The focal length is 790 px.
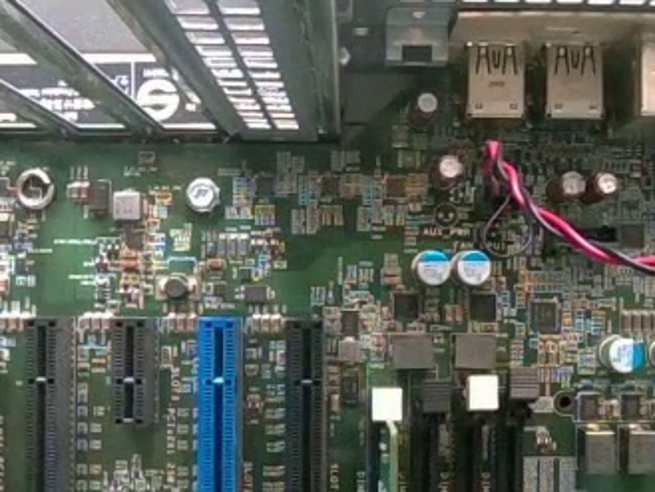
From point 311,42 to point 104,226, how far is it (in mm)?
98

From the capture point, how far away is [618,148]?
0.632ft

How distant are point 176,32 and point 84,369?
4.26 inches

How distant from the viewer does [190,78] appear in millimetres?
138

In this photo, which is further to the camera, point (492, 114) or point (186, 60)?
point (492, 114)

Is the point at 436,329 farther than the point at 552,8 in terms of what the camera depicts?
Yes

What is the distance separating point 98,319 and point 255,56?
0.096 m

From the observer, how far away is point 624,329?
19.1cm

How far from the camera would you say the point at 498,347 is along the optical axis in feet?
0.628

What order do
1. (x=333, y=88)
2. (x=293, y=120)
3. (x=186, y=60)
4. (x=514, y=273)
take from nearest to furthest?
(x=186, y=60), (x=333, y=88), (x=293, y=120), (x=514, y=273)

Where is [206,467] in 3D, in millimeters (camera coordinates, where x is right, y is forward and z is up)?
(-29, 184, -52)

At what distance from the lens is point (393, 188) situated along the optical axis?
7.65 inches

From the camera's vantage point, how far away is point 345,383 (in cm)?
19.1

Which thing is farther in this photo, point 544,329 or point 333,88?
point 544,329

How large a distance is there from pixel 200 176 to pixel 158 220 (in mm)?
15

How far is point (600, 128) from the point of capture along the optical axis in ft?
0.618

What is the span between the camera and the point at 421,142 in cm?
19.5

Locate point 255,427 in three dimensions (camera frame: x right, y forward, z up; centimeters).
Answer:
(-1.7, 19.2, -4.5)

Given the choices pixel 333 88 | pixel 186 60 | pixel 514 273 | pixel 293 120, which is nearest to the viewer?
pixel 186 60

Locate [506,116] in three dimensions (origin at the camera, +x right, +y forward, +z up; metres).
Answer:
(0.041, 0.179, 0.030)

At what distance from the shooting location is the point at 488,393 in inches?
6.76

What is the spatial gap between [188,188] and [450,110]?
6.7 centimetres

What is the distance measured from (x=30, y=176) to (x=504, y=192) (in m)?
0.115
